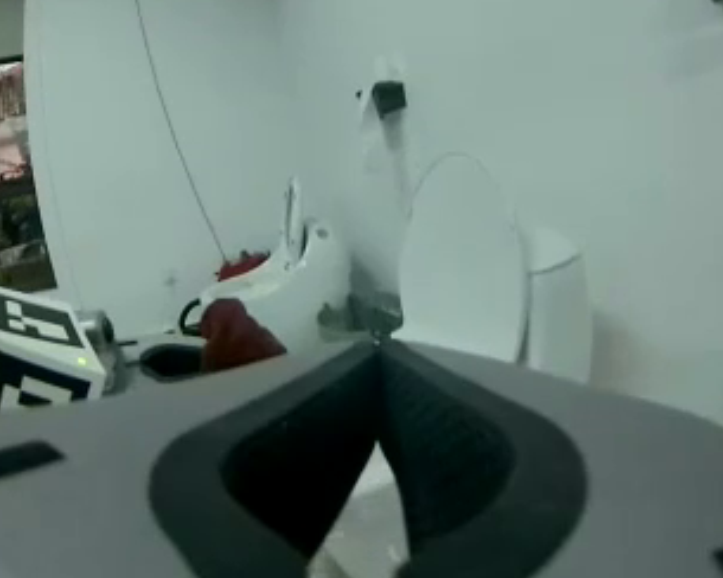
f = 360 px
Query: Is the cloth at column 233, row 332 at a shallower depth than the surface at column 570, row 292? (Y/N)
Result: Y
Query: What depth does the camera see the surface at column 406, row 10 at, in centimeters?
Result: 95.9 centimeters
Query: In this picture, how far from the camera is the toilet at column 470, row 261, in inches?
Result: 27.6 inches
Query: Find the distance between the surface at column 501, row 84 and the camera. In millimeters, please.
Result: 812 millimeters
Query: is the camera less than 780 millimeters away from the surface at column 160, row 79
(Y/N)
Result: N
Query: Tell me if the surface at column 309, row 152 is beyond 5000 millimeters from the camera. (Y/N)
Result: N
